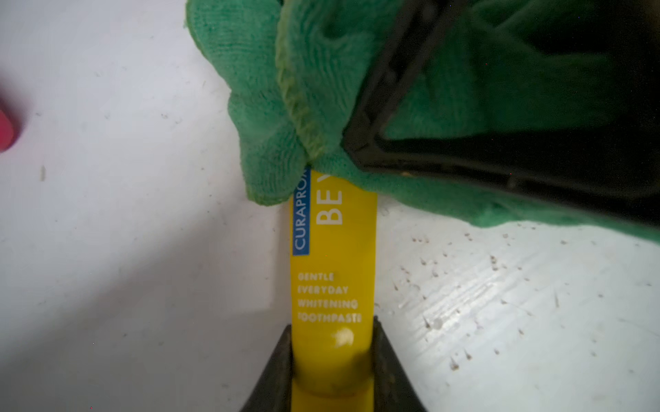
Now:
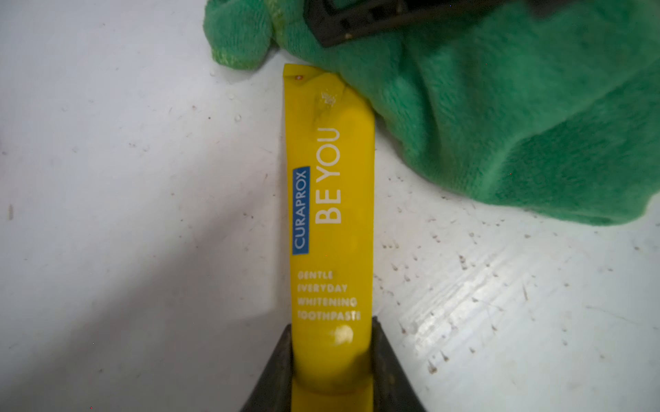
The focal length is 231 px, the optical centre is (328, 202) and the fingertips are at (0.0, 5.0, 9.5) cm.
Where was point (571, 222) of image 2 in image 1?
[611, 232]
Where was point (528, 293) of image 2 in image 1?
[559, 300]
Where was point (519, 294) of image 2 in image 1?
[550, 300]
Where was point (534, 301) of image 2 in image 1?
[565, 309]
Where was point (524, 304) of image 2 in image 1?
[555, 310]
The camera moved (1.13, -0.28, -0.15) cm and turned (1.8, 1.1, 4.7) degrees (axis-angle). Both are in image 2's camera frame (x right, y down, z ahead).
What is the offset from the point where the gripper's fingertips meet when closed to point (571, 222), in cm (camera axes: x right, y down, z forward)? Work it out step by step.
Match in image 1: (611, 232)
Lens distortion: small
With the camera's turn undone = (611, 232) rotated by (-1.8, -1.1, -4.7) degrees = (603, 216)
Parallax in x = 603 - 571 = 32 px
Pixels from centre = 603 - 328 = 275 px
Depth = (focal length × move right - pixels from centre × move ahead) / parallax = (231 × 1.13 - 275 × (-0.15)) / 32 = (261.03 - (-41.25)) / 32 = 302.28 / 32 = 9.4 cm
Right of the camera = (x - centre x) × depth / focal length = (571 - 328) × 9.4 / 231 = 9.9 cm
Down from the camera = (y - centre y) × depth / focal length = (222 - 202) × 9.4 / 231 = 0.8 cm
From the fingertips = (right, down, depth) - fingertips = (9.9, 0.8, 9.4) - (0.0, 5.0, 9.5) = (9.9, -4.2, -0.1) cm
Between the fingers? no
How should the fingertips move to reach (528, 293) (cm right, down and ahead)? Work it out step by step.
Match in image 1: (559, 300)
Lens distortion: small
With the camera's turn undone = (559, 300) rotated by (-1.8, -1.1, -4.7) degrees = (561, 288)
Parallax in x = 561 - 528 = 33 px
Pixels from centre = 561 - 328 = 233 px
Depth = (focal length × move right - pixels from centre × move ahead) / parallax = (231 × 1.13 - 233 × (-0.15)) / 33 = (261.03 - (-34.95)) / 33 = 295.98 / 33 = 9.0 cm
Right of the camera ≈ 7.8 cm
Down from the camera ≈ 3.3 cm
From the fingertips = (right, down, depth) - fingertips = (7.8, 3.3, 9.0) - (0.0, 5.0, 9.5) = (7.8, -1.7, -0.5) cm
Between the fingers? no
